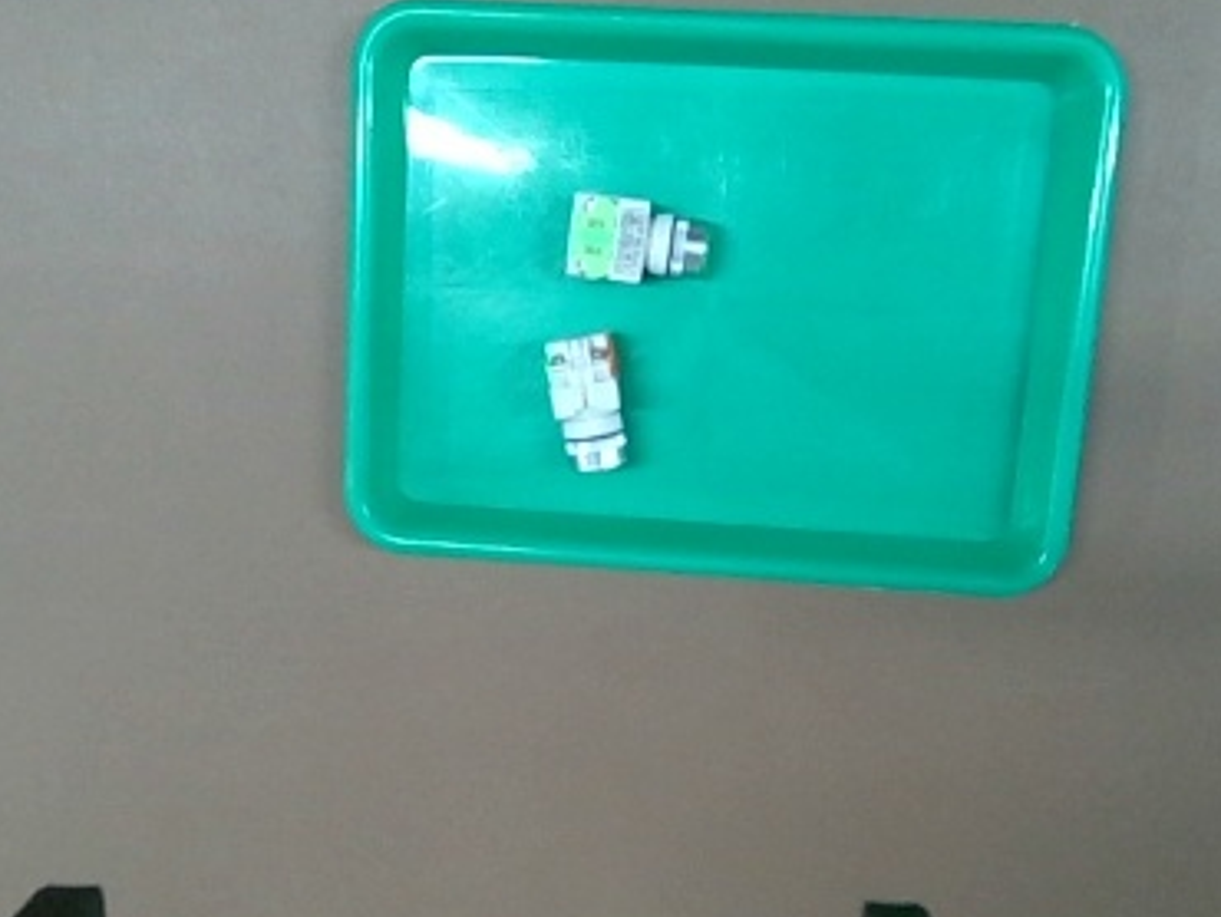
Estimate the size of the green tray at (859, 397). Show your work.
Actual span: about 33.7 cm
Opposite edges: (352, 279), (1097, 312)
Span in the image = sqrt((1097 - 352)^2 + (312 - 279)^2) = 746 px
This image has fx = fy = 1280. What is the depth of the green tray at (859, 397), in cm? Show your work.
Distance from the camera = focal length * actual span / span in the image = 1280 * 33.7 / 746 = 57.8 cm
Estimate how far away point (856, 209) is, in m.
0.589
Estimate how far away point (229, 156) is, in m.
0.607
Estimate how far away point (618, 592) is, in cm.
63.5
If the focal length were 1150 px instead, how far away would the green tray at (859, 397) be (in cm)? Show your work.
Distance from the camera = focal length * actual span / span in the image = 1150 * 33.7 / 746 = 52.0 cm
